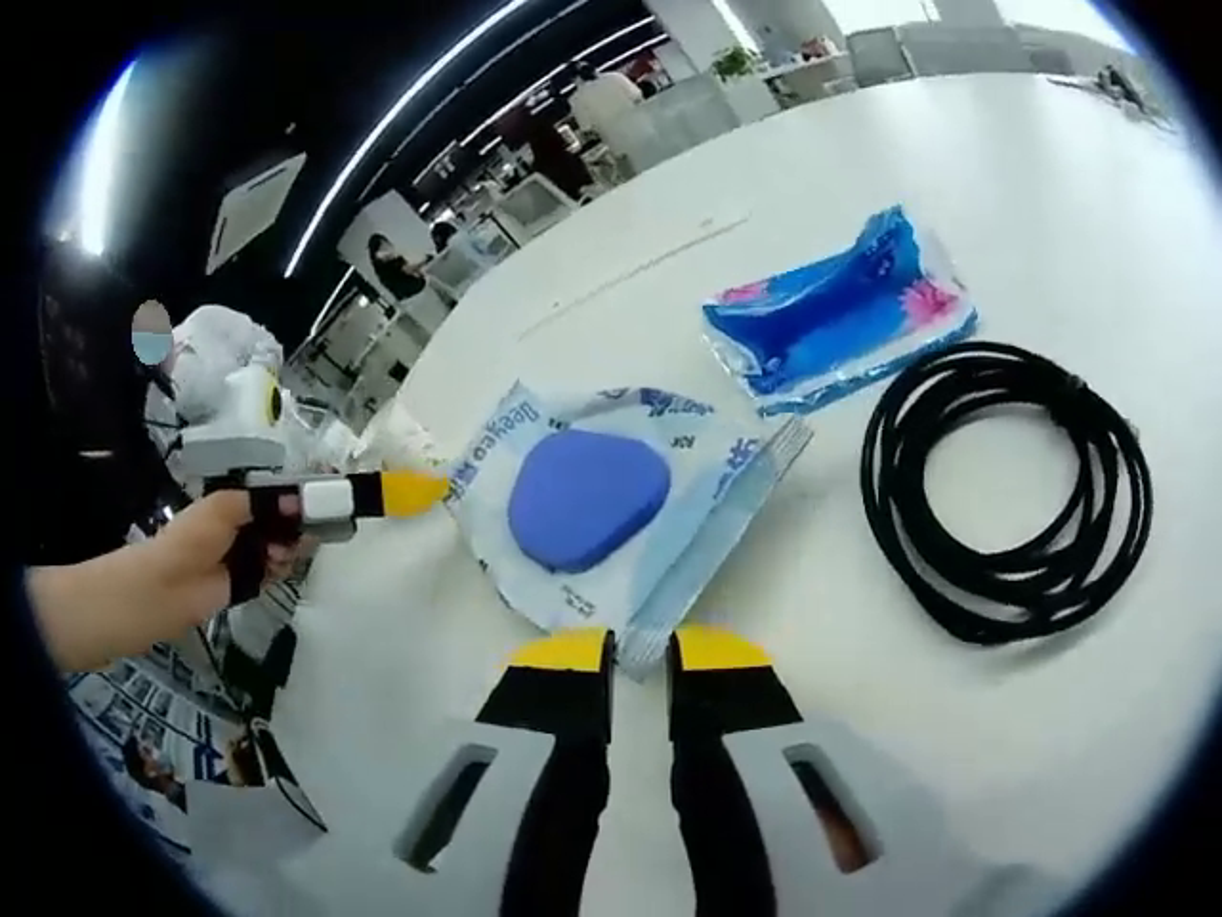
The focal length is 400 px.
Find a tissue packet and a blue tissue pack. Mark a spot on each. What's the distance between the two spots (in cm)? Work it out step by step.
Tissue packet: pixel (728, 463), depth ≈ 14.7 cm
Blue tissue pack: pixel (804, 335), depth ≈ 18.6 cm
Offset in the image plane ≈ 8.2 cm
Depth offset = 18.6 - 14.7 = 3.9 cm
Total distance = √(offset in the image plane² + depth offset²) = √(8.2² + 3.9²) = 9.1 cm
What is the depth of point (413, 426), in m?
0.317
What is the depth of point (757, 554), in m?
0.146
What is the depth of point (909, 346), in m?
0.151
